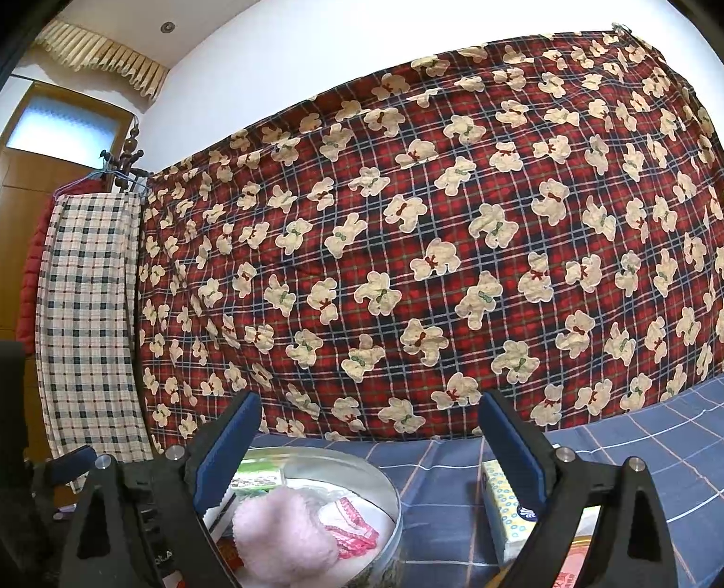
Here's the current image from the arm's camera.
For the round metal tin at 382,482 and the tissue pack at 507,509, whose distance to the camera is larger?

the round metal tin

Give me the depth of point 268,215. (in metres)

0.568 metres

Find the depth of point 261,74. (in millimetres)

637 millimetres

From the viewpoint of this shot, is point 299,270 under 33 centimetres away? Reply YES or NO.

NO

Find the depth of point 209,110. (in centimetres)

70.2 centimetres

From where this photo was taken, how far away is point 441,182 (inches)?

17.4 inches

